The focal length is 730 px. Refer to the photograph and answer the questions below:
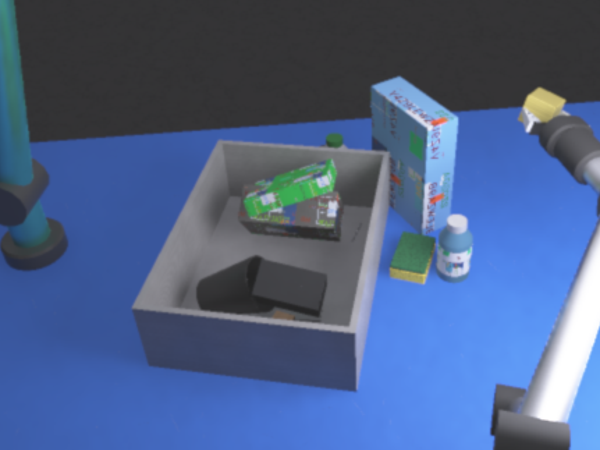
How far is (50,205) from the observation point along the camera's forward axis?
136.0 centimetres

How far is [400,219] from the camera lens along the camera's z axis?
1268mm

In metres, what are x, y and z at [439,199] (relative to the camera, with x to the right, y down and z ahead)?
(0.230, -0.041, 1.199)

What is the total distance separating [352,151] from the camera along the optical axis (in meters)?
1.23

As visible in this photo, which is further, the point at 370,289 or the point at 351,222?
the point at 351,222

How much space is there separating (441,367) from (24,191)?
0.68 m

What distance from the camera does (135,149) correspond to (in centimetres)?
148.4

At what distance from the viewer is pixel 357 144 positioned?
1451 mm

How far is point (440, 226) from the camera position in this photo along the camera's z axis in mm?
1241

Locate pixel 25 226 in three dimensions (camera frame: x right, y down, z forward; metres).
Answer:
(-0.442, 0.002, 1.192)

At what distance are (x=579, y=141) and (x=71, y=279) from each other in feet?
2.67

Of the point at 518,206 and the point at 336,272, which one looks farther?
the point at 518,206

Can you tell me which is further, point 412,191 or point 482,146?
point 482,146

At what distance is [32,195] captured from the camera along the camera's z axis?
1160 millimetres

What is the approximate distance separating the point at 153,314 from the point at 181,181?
45.8 centimetres

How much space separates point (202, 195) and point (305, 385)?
362 mm

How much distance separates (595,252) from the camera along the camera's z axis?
81.7 cm
